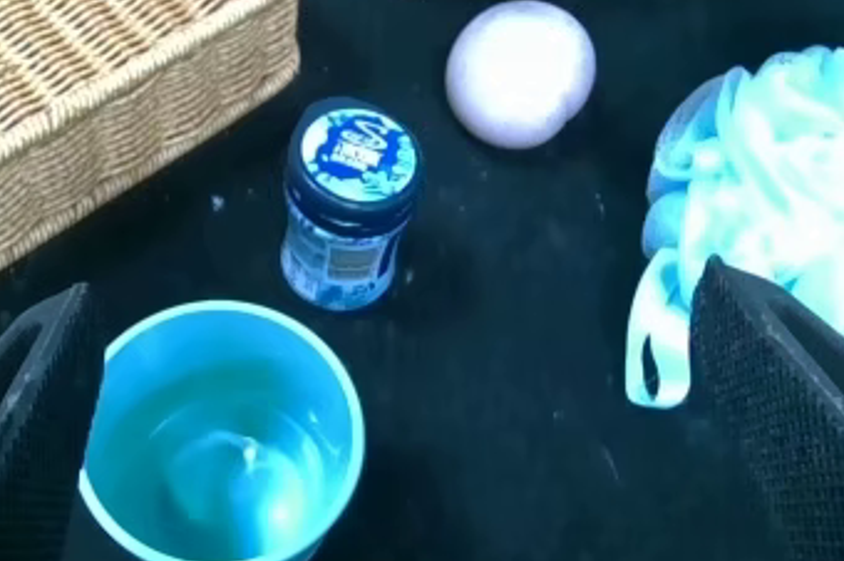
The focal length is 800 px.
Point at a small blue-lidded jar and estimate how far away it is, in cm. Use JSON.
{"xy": [356, 160], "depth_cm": 28.0}
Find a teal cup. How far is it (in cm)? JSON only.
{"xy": [224, 462], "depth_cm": 30.4}
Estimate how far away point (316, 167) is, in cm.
27.7
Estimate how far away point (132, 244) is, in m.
0.347
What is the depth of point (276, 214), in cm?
36.0
